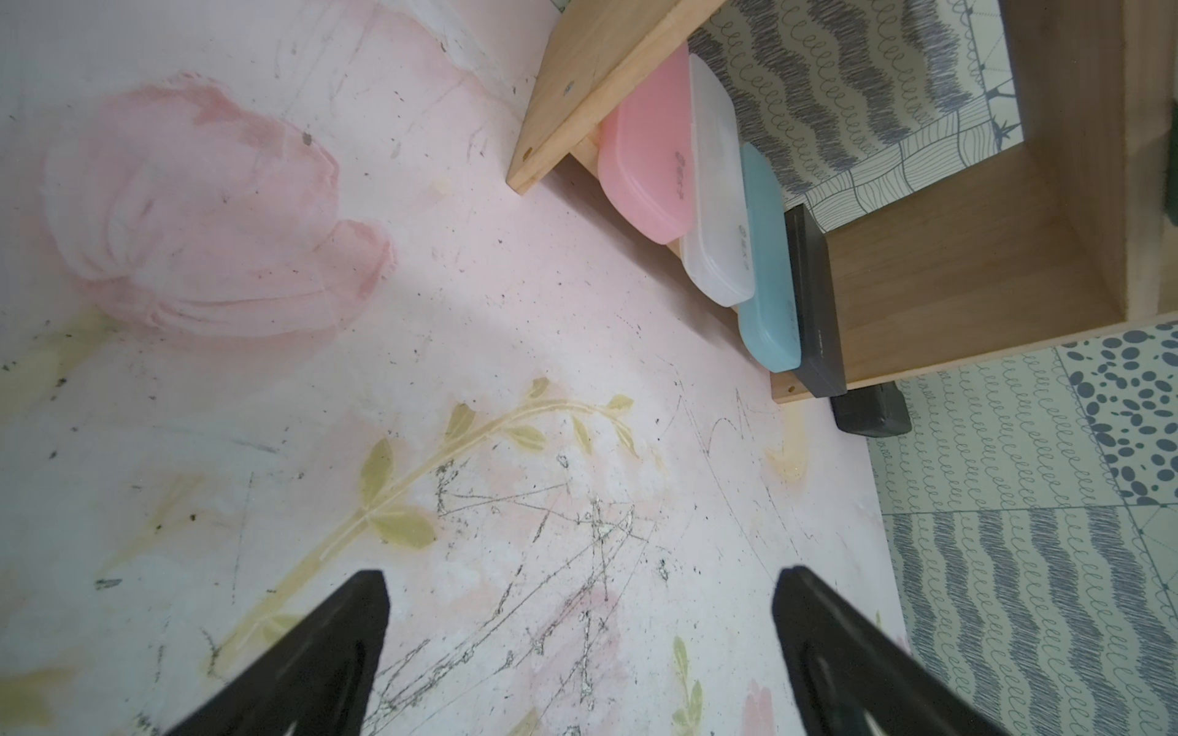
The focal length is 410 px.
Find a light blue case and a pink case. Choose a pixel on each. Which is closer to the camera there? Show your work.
Light blue case: pixel (770, 338), depth ≈ 31.7 cm
Pink case: pixel (644, 154), depth ≈ 24.9 cm
Comparison: 24.9 < 31.7
Closer: pink case
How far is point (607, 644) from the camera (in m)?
0.241
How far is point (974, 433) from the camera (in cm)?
68.0
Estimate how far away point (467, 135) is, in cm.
27.1
